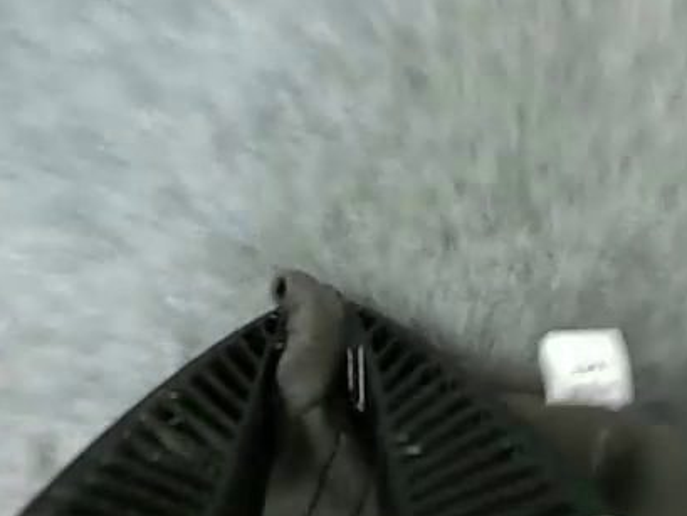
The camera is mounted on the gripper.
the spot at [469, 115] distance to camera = 0.127 m
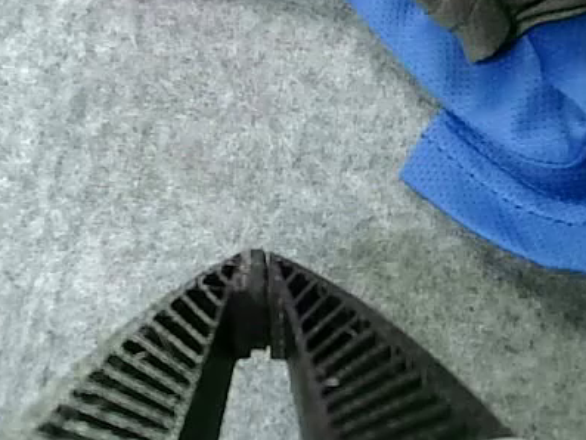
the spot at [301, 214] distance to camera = 0.146 m
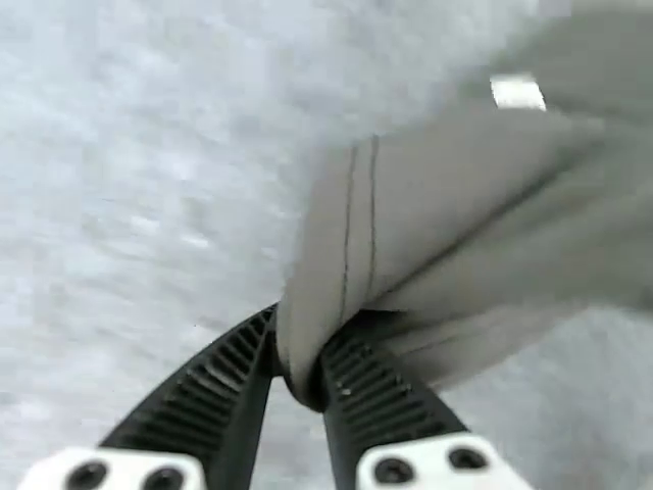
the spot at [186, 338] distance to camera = 0.191 m
